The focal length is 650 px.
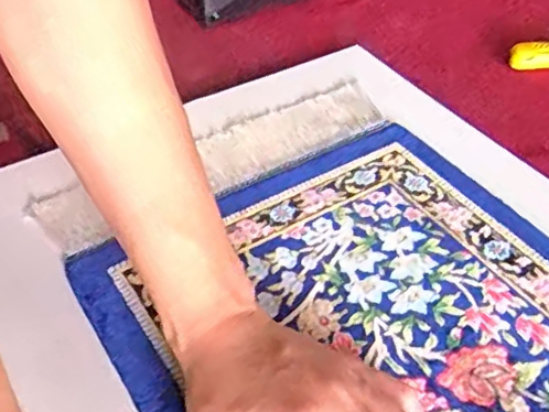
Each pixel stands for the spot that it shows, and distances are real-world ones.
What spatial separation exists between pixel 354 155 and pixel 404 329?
0.181m

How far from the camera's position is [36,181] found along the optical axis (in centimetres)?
51.1

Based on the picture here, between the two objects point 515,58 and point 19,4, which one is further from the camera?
point 515,58

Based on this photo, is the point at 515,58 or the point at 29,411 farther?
the point at 515,58

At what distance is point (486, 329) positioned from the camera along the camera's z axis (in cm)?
39.7

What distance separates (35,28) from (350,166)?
26.5 centimetres

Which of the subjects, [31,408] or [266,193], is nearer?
[31,408]

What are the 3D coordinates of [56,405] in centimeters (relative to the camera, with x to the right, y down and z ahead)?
(-12.2, 11.3, 38.0)

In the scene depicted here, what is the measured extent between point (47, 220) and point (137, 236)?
0.163m

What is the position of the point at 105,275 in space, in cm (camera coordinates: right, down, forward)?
(-11.0, 4.6, 43.9)

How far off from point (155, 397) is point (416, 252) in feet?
0.639

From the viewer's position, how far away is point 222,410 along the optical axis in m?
0.323

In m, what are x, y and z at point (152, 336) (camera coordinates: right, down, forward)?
(-0.073, 0.080, 0.404)

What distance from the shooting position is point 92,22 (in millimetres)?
326

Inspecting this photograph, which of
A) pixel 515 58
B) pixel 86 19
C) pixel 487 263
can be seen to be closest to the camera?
pixel 86 19

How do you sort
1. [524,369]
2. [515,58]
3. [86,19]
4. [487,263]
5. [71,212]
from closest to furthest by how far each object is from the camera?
[86,19] → [524,369] → [487,263] → [71,212] → [515,58]

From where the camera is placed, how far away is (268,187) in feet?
1.653

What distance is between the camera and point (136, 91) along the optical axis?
337mm

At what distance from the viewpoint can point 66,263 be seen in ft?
1.492

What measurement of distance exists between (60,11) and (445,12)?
1.902 feet

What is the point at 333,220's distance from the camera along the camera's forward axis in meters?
0.470

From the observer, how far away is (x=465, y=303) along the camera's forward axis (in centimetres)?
41.2

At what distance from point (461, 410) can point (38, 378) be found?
0.804ft
